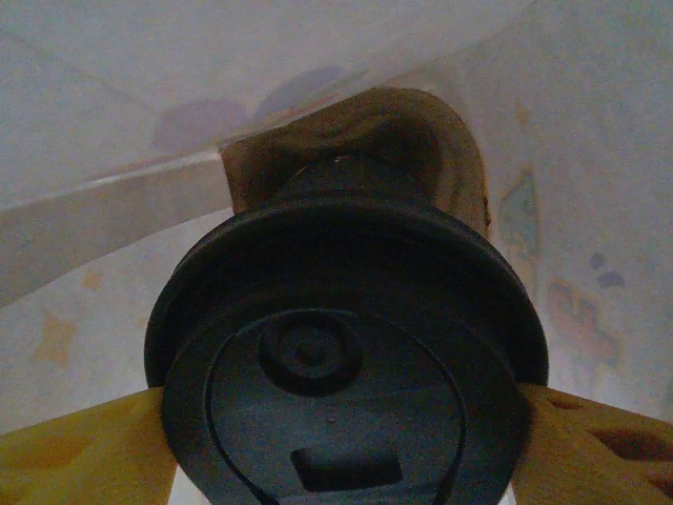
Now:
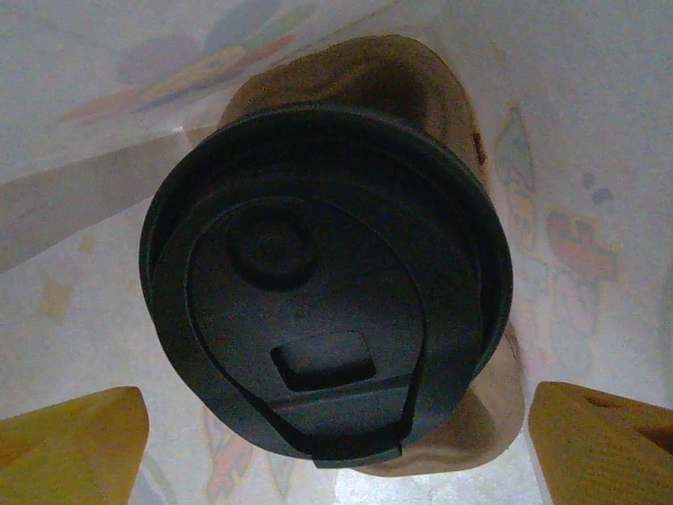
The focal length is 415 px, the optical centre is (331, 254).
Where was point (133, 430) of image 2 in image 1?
on the gripper
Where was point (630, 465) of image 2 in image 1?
on the gripper
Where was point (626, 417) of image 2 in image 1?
on the gripper
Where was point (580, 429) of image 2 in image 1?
on the gripper
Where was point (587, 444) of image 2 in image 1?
on the gripper
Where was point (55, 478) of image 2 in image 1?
on the gripper
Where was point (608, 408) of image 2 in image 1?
on the gripper
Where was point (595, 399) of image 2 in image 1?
on the gripper
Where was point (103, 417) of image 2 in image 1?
on the gripper
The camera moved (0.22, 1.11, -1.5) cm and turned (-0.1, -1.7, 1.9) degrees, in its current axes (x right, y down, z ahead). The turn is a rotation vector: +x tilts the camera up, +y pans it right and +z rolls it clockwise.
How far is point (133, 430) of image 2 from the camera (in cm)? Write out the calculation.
In image 1: it moves with the camera, so can't triangulate
Estimated depth ≈ 9.0 cm
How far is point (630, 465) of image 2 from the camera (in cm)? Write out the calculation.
In image 1: it moves with the camera, so can't triangulate
Estimated depth ≈ 6.4 cm
